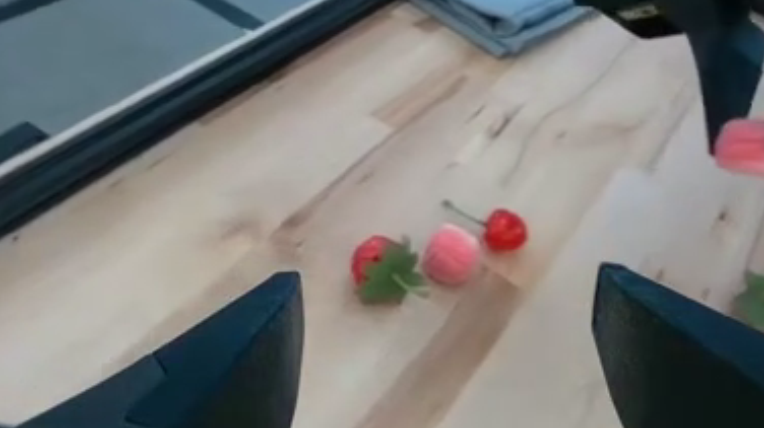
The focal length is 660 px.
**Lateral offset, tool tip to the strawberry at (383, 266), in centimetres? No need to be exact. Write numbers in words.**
One centimetre left.

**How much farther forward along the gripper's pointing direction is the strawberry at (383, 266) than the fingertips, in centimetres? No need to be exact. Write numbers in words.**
Twenty centimetres.

